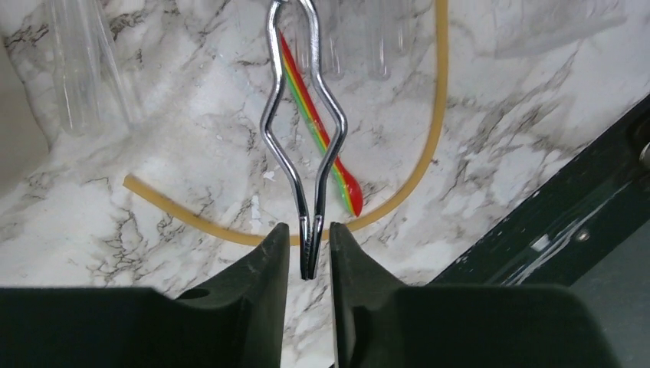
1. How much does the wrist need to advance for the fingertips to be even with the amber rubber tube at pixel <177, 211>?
5.9 cm
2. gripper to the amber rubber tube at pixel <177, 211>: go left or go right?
left
